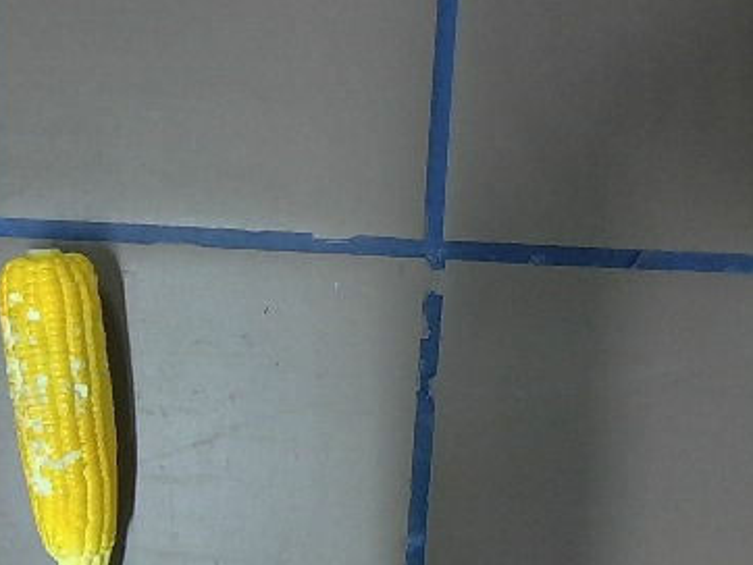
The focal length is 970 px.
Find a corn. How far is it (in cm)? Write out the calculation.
Pixel: (50, 316)
Endpoints: (17, 434), (112, 421)
Apparent size = sqrt((112 - 17)^2 + (434 - 421)^2) = 96 px
True size ≈ 4.5 cm
Distance from the camera = focal length * true size / apparent size = 970 * 4.5 / 96 = 45.5 cm
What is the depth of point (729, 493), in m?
0.504
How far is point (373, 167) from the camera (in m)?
0.483
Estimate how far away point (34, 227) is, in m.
0.493
